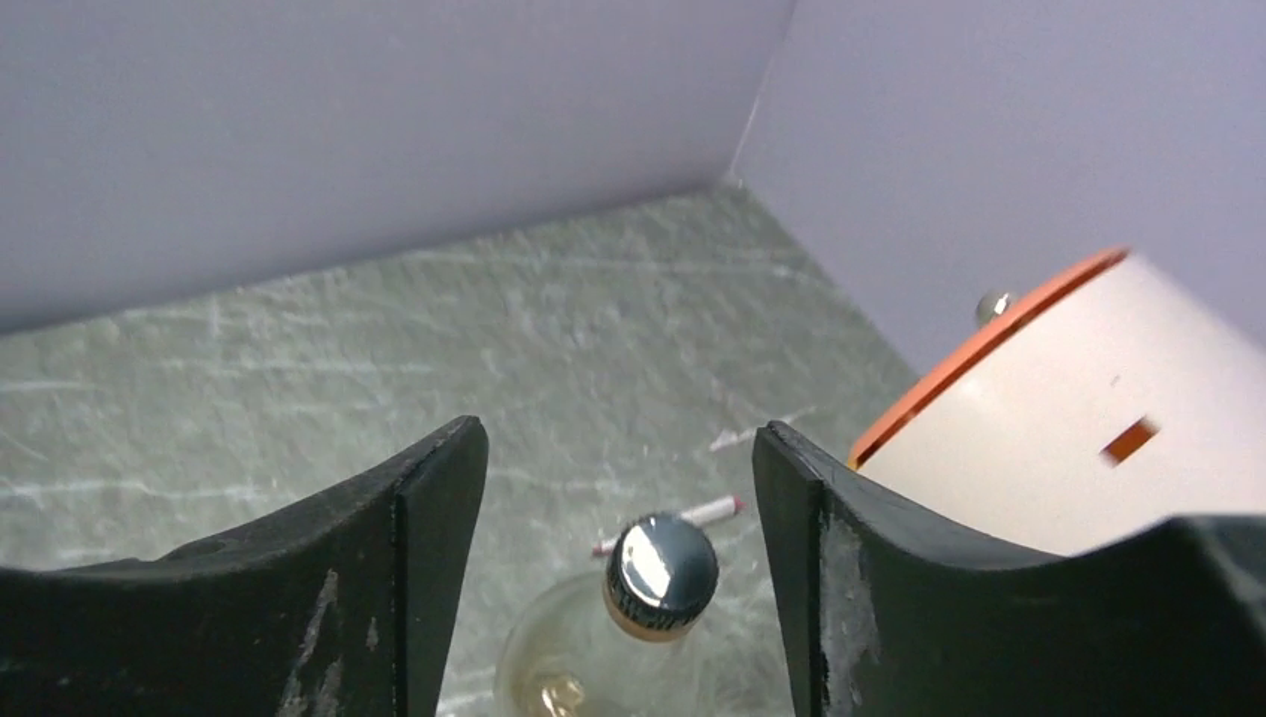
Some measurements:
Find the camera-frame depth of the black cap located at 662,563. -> The camera is 16.6 cm from the black cap located at 662,563.
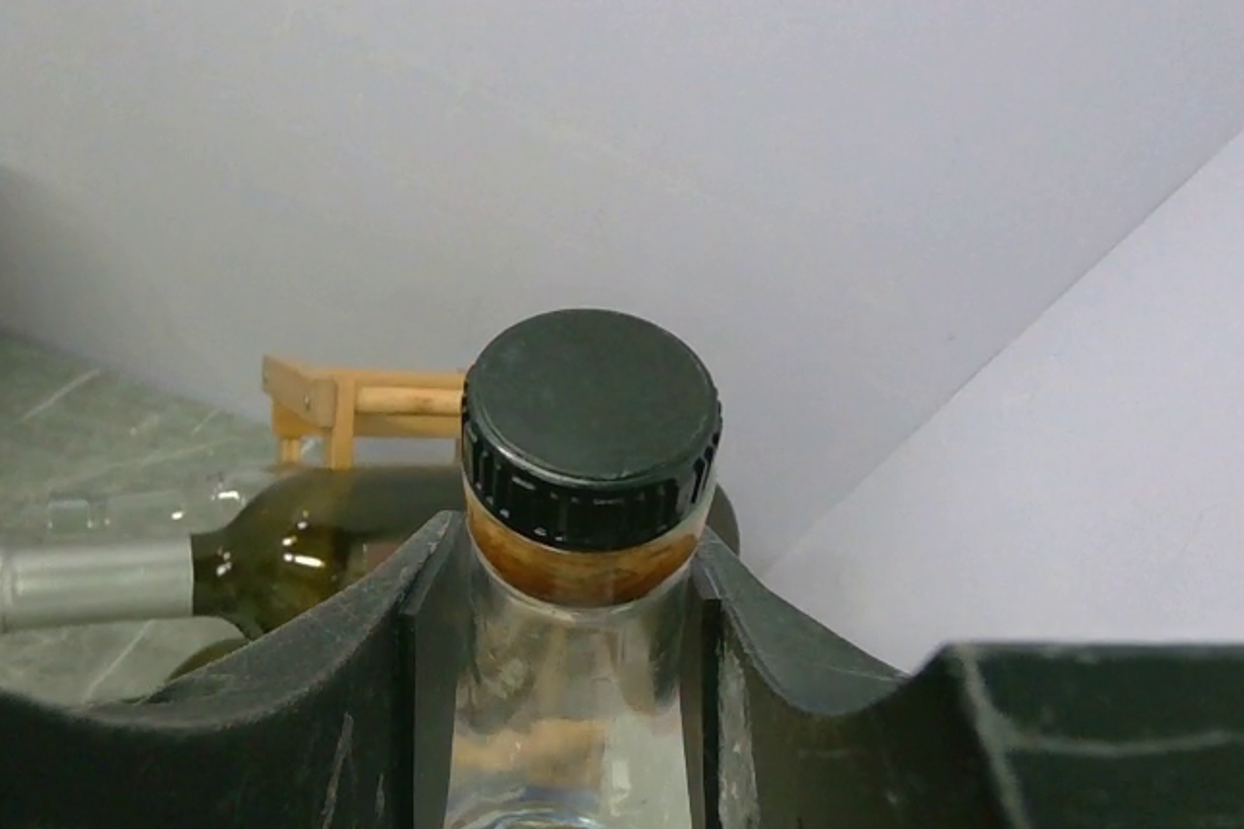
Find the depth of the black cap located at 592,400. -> The camera is 9.8 cm from the black cap located at 592,400.
